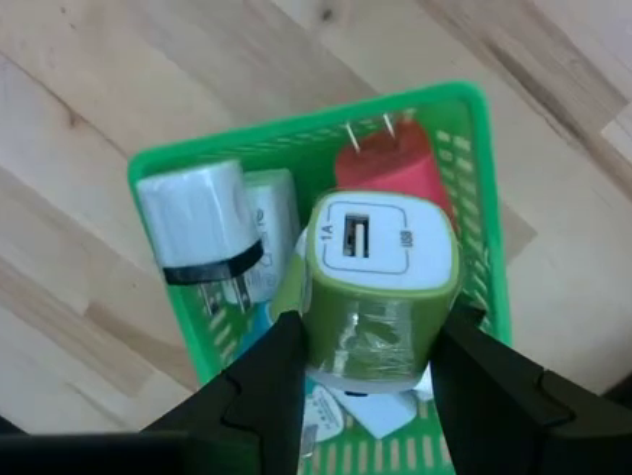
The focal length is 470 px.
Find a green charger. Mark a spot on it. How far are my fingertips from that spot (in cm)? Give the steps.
Where the fingertips would meet: at (378, 337), depth ≈ 10.9 cm
Green charger: at (382, 283), depth ≈ 8.3 cm
Forward = object depth − fingertip depth = 8.3 − 10.9 = -2.6 cm
Right of the fingertips ≈ -0.2 cm
Down from the fingertips ≈ -1.4 cm
Total distance = √(forward² + right² + down²) = √((-2.6)² + (-0.2)² + (-1.4)²) = 3.0 cm
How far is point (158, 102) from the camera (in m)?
0.20
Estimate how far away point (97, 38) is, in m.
0.19
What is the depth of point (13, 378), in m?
0.27
